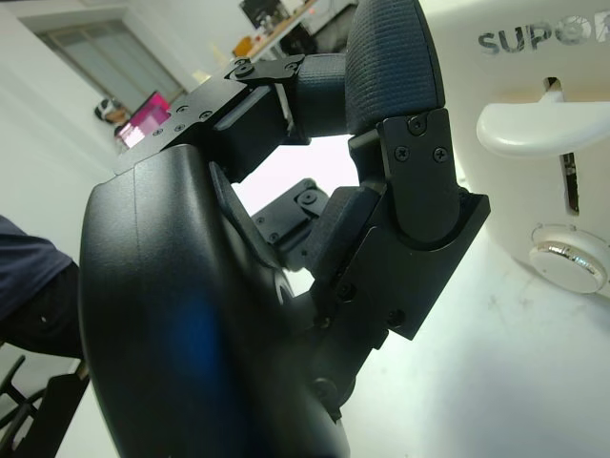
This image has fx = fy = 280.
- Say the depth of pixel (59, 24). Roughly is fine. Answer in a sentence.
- The image puts pixel (59, 24) at a depth of 2.3 meters.
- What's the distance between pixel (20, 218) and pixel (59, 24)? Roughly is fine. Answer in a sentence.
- The distance from pixel (20, 218) to pixel (59, 24) is 1.8 meters.
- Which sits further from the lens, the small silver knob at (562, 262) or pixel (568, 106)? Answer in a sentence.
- Of pixel (568, 106) and the small silver knob at (562, 262), the one with the larger depth is the small silver knob at (562, 262).
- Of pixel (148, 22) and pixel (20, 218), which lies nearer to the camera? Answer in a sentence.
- In the depth comparison of pixel (148, 22) and pixel (20, 218), the closer one is pixel (20, 218).
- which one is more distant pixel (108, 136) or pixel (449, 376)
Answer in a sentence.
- Of the two, pixel (108, 136) and pixel (449, 376), the farther is pixel (108, 136).
